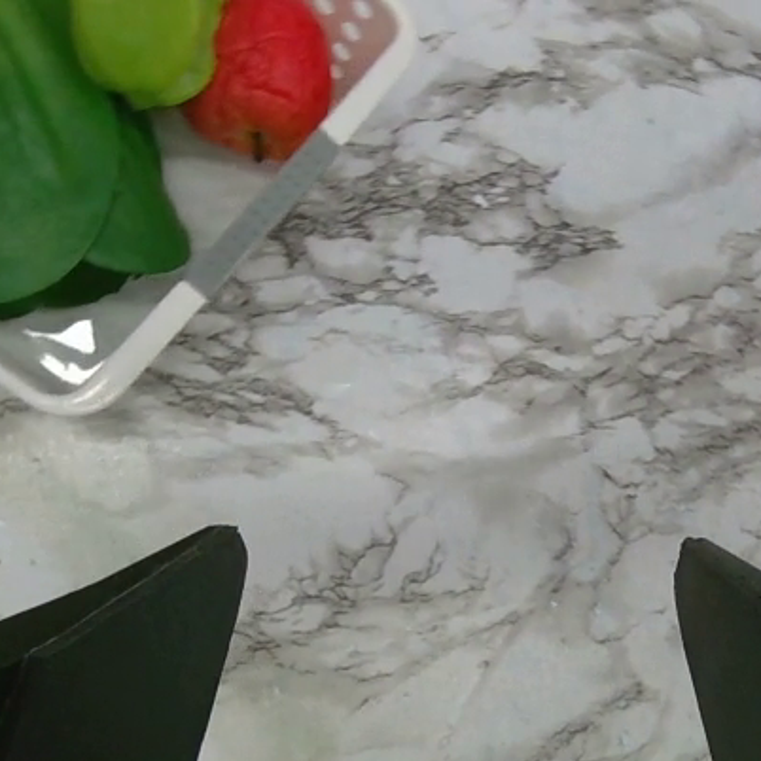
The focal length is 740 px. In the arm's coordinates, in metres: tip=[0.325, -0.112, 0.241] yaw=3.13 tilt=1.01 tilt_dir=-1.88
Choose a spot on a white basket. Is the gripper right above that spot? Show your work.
White basket: pixel (69, 360)
Going straight down, the gripper lands at: (273, 531)
Offset right in the image ≈ -0.087 m
Offset up in the image ≈ 0.074 m
Image right, in the arm's axes = (cos(yaw), sin(yaw)) = (cos(3.13), sin(3.13)) = (-1.000, 0.012)
Image up, in the arm's axes = (-sin(yaw), cos(yaw)) = (-0.012, -1.000)
Move = offset right × image right + offset up × image up = -0.087 × (-1.000, 0.012) + 0.074 × (-0.012, -1.000) = (0.086, -0.075) m
Target = tip + move = (0.325, -0.112) + (0.086, -0.075) = (0.411, -0.187) m
Length of the move = √(0.086² + (-0.075)²) = 0.114 m
Lined up (within 0.02 m)? 0.114 ≥ 0.02, so no
